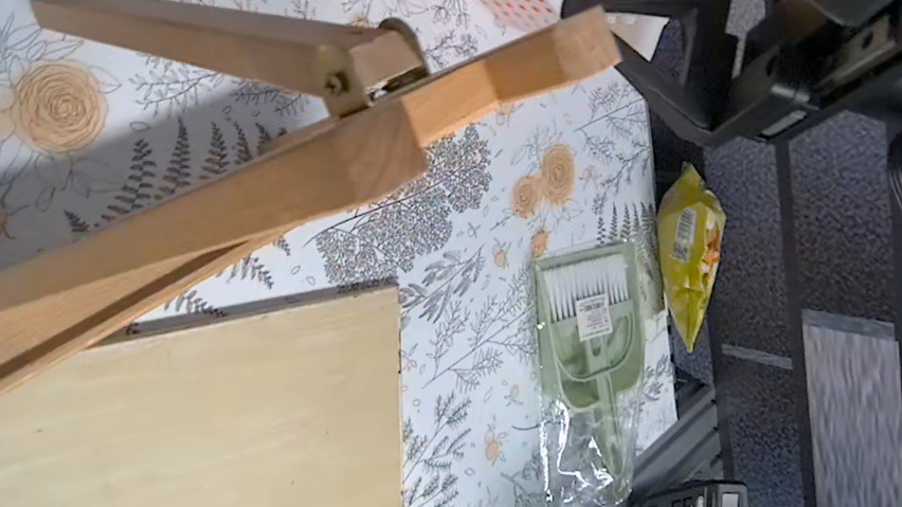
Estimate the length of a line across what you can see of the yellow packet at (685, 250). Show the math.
Actual size ≈ 14.8 cm
Opposite edges: (675, 330), (697, 171)
Apparent size = √((697 - 675)² + (330 - 171)²) = 161 px
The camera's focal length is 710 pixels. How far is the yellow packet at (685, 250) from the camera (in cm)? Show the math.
Depth = focal length · actual size / apparent size = 710 · 14.8 / 161 = 65.3 cm
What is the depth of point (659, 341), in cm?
68.4
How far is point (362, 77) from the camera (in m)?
0.173
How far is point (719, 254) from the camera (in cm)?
72.5
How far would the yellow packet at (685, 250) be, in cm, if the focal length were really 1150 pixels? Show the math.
Depth = focal length · actual size / apparent size = 1150 · 14.8 / 161 = 105.7 cm
